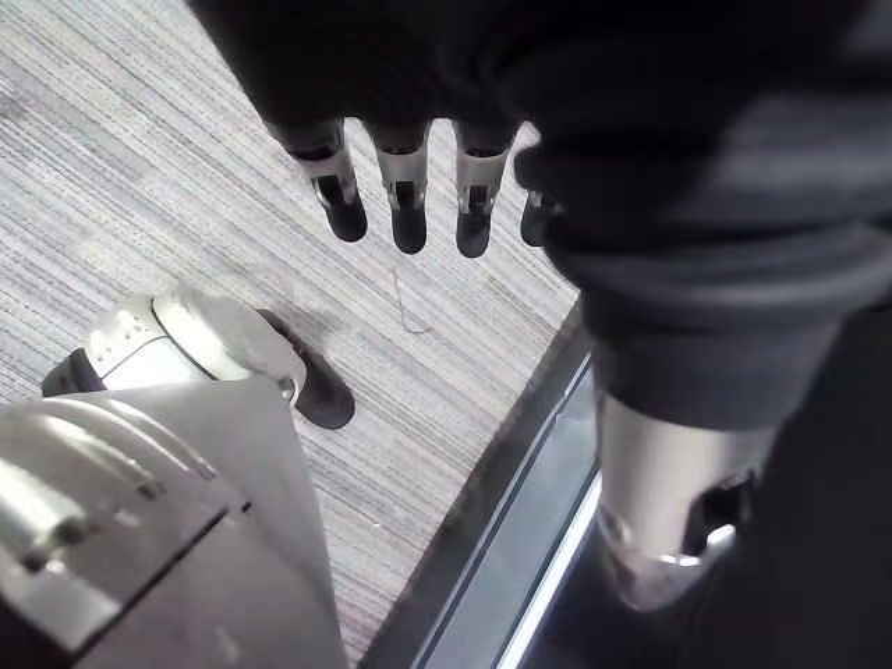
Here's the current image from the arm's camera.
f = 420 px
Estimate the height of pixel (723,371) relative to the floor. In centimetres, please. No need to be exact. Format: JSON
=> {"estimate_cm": 55}
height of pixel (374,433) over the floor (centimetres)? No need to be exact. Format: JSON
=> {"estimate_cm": 0}
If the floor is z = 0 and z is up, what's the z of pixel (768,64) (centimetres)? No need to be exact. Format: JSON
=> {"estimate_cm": 57}
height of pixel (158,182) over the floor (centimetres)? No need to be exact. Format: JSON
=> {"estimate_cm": 0}
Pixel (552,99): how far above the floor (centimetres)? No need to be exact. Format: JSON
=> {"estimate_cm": 55}
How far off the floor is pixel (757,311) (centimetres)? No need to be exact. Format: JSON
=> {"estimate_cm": 56}
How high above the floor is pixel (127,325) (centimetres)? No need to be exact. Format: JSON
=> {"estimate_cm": 33}
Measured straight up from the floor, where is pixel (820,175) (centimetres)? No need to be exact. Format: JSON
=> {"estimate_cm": 57}
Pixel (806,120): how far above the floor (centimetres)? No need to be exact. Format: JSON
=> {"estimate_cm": 57}
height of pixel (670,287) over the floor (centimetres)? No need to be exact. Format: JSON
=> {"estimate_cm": 55}
